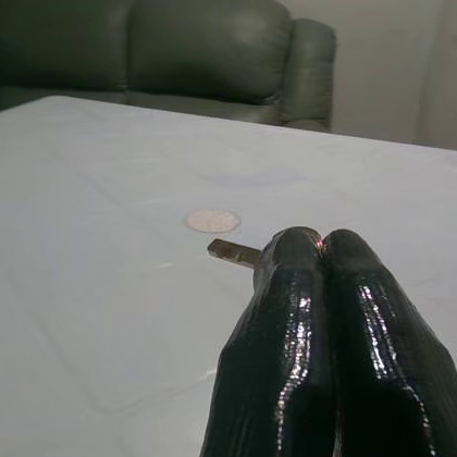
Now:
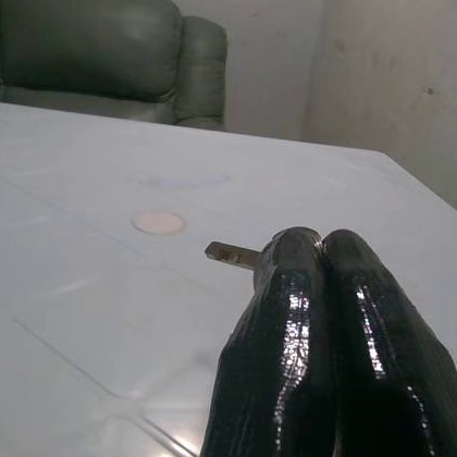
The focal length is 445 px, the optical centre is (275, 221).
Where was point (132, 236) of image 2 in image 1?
[179, 233]
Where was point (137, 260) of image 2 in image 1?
[176, 258]
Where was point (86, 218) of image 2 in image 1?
[141, 211]
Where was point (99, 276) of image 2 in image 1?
[130, 272]
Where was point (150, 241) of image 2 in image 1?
[196, 239]
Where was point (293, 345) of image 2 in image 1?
moved
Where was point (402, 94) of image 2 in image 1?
out of view
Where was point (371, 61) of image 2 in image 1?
out of view
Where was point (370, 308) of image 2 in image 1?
on the gripper
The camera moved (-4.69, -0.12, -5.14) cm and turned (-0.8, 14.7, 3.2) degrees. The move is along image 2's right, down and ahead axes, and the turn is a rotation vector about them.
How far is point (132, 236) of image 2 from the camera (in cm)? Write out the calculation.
In image 1: (179, 233)
Lens distortion: small
Without the rotation = (179, 233) rotated by (0.8, -14.7, -3.2) degrees = (50, 237)
Shift in x = 50 − 132 = -82 px
Pixels from centre = 50 − 275 = -225 px
Depth = (focal length × move right − pixels from centre × move ahead) / shift = (445 × (-4.69) − (-225) × (-5.14)) / (-82) = (-2087.05 − 1156.5) / (-82) = -3243.55 / (-82) = 39.6 cm
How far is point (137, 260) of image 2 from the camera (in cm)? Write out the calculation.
In image 1: (176, 258)
Lens distortion: small
Without the rotation = (176, 258) rotated by (0.8, -14.7, -3.2) degrees = (49, 264)
Shift in x = 49 − 137 = -88 px
Pixels from centre = 49 − 275 = -226 px
Depth = (focal length × move right − pixels from centre × move ahead) / shift = (445 × (-4.69) − (-226) × (-5.14)) / (-88) = (-2087.05 − 1161.64) / (-88) = -3248.69 / (-88) = 36.9 cm
